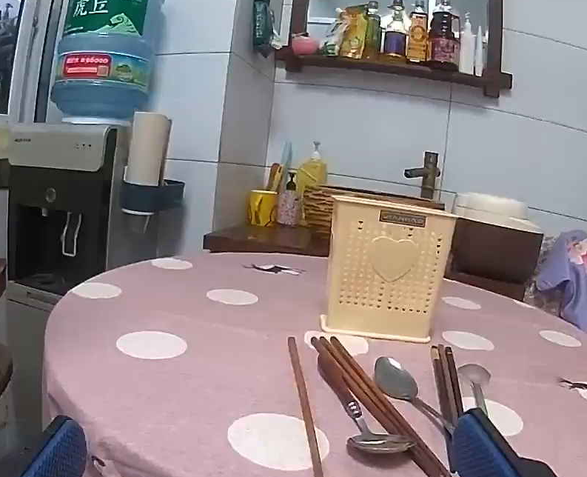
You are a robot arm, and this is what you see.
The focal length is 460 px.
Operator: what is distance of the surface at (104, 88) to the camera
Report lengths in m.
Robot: 0.972
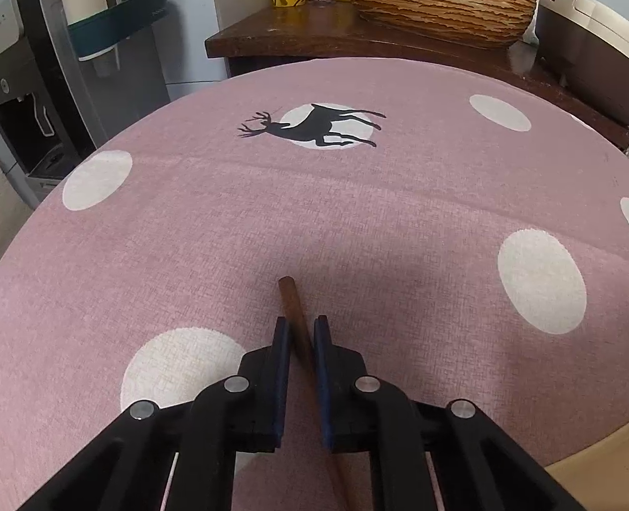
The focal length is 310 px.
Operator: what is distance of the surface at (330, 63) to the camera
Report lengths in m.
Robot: 0.294
